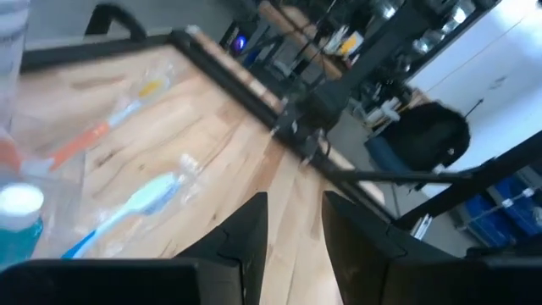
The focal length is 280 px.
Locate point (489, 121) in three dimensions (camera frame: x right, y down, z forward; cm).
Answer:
(304.5, -47.1, 381.7)

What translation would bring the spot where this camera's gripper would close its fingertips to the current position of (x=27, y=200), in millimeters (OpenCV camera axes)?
(-169, 10, 66)

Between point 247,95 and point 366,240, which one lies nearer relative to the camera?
point 366,240

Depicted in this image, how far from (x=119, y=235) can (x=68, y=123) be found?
6.22 inches

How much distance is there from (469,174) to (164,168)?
618mm

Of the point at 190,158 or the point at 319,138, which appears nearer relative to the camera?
the point at 190,158

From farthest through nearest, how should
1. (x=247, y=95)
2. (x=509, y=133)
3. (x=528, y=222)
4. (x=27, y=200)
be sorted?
(x=528, y=222) > (x=509, y=133) > (x=247, y=95) > (x=27, y=200)

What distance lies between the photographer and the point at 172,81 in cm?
52.9

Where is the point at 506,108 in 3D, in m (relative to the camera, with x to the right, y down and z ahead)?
(3.207, -0.632, 3.714)

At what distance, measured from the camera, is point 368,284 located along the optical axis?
67mm

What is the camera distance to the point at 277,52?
9.628ft

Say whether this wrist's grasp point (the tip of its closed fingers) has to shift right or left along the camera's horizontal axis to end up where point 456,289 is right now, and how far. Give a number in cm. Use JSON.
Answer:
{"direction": "right", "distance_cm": 1.7}

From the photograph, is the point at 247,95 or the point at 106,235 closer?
the point at 106,235

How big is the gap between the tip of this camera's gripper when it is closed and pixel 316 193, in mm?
509

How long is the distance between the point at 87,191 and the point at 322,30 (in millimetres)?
1792

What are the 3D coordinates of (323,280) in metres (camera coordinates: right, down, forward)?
(0.082, 0.203, 0.444)

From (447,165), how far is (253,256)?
2739 millimetres

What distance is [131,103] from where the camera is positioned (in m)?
0.42

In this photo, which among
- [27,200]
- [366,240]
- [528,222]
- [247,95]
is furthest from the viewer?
[528,222]

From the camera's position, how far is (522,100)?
361.3 cm

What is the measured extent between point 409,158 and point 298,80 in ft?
4.55

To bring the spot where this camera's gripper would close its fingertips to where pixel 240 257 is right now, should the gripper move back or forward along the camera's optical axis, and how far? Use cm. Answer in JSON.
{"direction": "back", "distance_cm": 5.1}

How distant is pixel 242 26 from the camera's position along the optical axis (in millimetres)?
2298

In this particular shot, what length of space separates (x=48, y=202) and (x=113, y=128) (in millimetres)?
135

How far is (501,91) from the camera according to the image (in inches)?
147.81

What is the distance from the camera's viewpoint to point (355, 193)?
69.5 cm

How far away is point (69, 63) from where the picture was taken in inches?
15.53
